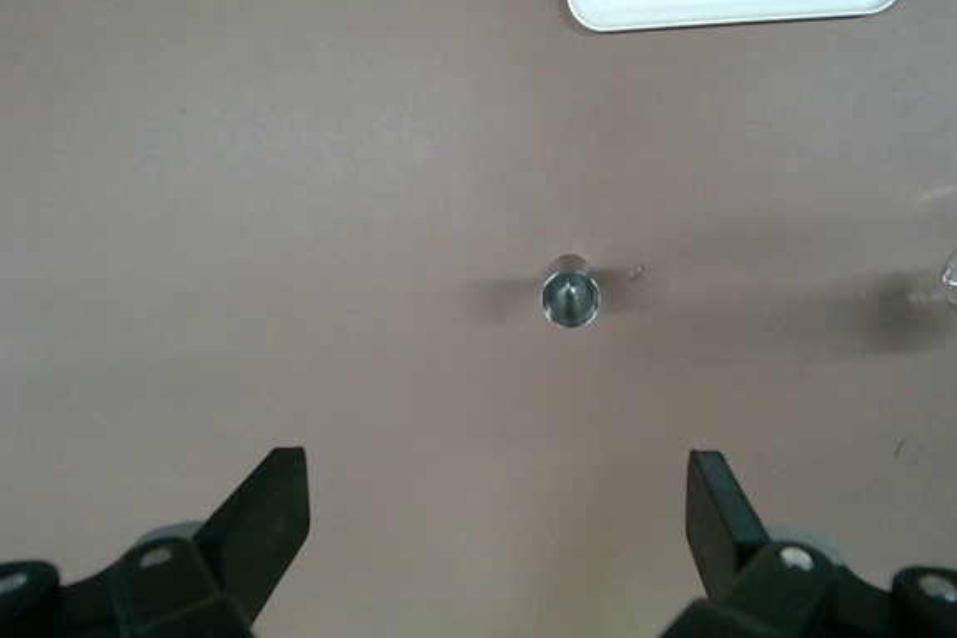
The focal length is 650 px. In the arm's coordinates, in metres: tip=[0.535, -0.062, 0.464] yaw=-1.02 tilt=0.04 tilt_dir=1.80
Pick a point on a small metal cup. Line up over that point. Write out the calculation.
Small metal cup: at (568, 295)
Where the gripper would land: (544, 289)
Gap right in the image: about 0.019 m
Gap up in the image: about -0.005 m
Image right, in the arm's axes = (cos(yaw), sin(yaw)) = (cos(-1.02), sin(-1.02)) = (0.523, -0.852)
Image up, in the arm's axes = (-sin(yaw), cos(yaw)) = (0.852, 0.523)
Move = gap right * image right + gap up * image up = 0.019 * (0.523, -0.852) + (-0.005) * (0.852, 0.523) = (0.006, -0.019) m
New position = tip + move = (0.535, -0.062) + (0.006, -0.019) = (0.541, -0.081) m
Distance to move = sqrt(0.006^2 + (-0.019)^2) = 0.01992 m
Already lined up (within 0.02 m)? 0.01992 < 0.02, so yes
